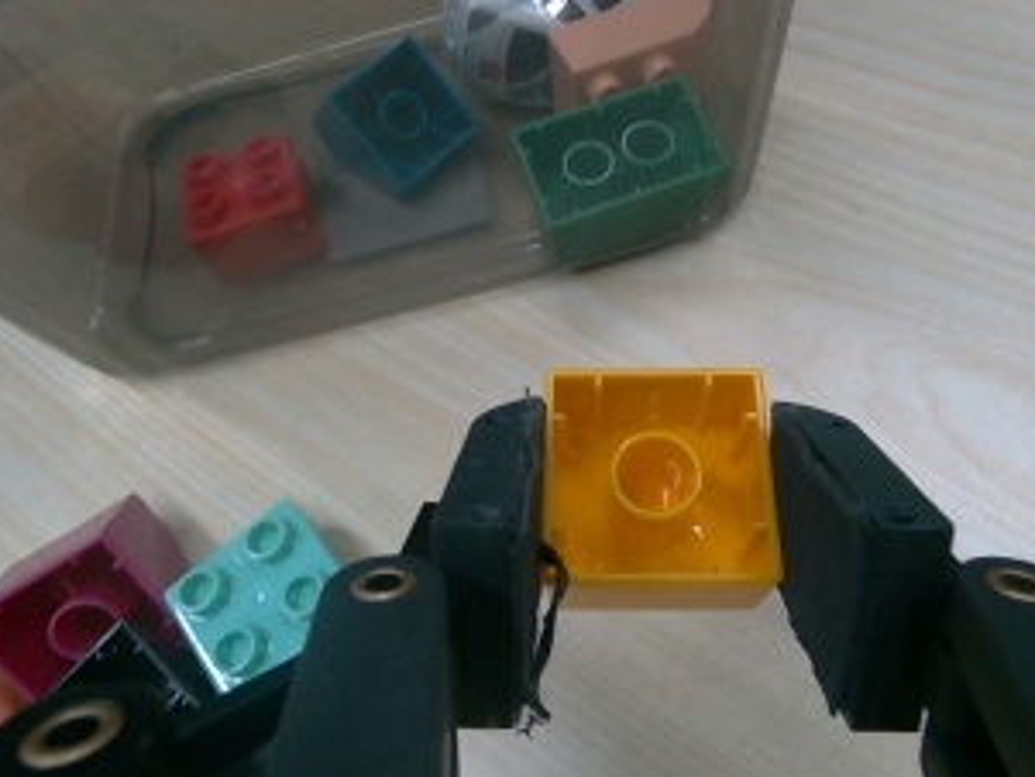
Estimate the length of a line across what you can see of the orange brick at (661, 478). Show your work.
Real size ~ 3.3 cm
Edges: (661, 369), (661, 603)
Apparent size = 603 - 369 = 234 px
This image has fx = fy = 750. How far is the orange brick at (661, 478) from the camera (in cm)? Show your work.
Depth = focal length * real size / apparent size = 750 * 3.3 / 234 = 10.6 cm
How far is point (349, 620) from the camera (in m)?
0.065
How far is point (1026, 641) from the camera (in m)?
0.061
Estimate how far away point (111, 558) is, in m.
0.159
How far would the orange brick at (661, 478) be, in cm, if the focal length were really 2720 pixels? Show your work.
Depth = focal length * real size / apparent size = 2720 * 3.3 / 234 = 38.4 cm
